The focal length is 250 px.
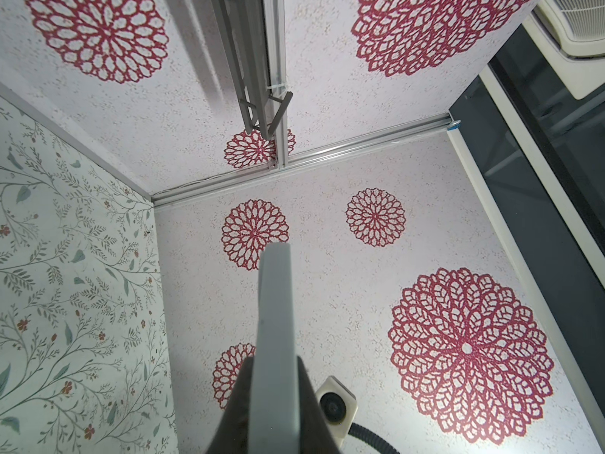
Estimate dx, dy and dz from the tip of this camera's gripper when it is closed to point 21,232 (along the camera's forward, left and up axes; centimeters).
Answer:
(20.3, 36.3, 4.2)

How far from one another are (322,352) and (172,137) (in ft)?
2.078

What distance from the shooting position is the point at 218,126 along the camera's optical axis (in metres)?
0.587

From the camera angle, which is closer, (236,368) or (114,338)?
(114,338)

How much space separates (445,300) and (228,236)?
0.634 meters

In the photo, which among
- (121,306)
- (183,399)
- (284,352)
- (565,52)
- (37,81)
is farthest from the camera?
(565,52)

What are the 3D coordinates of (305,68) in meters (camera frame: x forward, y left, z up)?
(0.506, -0.003, 0.295)

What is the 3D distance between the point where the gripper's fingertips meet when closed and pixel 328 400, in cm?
16.0

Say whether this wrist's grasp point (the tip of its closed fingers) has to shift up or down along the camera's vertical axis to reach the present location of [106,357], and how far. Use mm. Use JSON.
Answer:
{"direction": "down", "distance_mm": 158}

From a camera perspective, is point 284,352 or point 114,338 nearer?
point 284,352

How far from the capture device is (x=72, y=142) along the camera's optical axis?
426 millimetres

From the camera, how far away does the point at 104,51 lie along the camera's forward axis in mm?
359

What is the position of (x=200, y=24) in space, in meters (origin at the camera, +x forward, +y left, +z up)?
(0.376, 0.159, 0.294)

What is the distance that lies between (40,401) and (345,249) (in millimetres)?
668

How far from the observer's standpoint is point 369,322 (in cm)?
71.3

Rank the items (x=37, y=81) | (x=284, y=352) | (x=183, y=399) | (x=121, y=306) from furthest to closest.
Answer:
1. (x=183, y=399)
2. (x=121, y=306)
3. (x=37, y=81)
4. (x=284, y=352)

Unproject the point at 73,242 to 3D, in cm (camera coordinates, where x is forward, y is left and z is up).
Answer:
(37.9, 37.8, -2.4)

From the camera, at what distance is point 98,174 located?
0.481m

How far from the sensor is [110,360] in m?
0.406

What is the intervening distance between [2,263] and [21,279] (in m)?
0.028

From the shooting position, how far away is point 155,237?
0.661 m

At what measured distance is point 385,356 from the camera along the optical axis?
0.694m

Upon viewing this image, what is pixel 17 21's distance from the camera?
0.946 feet

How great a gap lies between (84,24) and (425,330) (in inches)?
35.53

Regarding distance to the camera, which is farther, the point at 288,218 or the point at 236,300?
the point at 288,218

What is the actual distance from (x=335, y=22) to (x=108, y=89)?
0.413 m

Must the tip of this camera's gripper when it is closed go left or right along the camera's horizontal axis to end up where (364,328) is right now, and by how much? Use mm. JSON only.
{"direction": "right", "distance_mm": 172}
